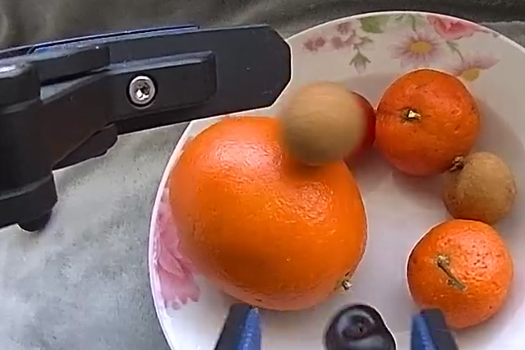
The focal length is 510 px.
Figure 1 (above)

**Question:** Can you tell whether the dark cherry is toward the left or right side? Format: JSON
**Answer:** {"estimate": "right"}

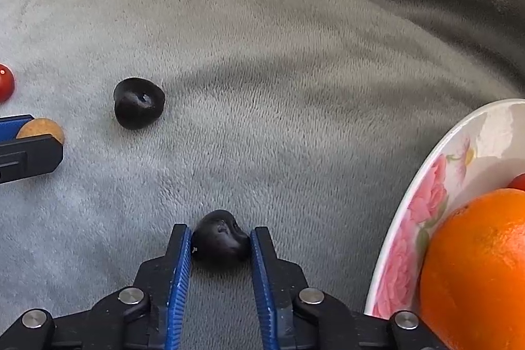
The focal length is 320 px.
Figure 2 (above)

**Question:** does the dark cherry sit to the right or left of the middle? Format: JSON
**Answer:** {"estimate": "left"}

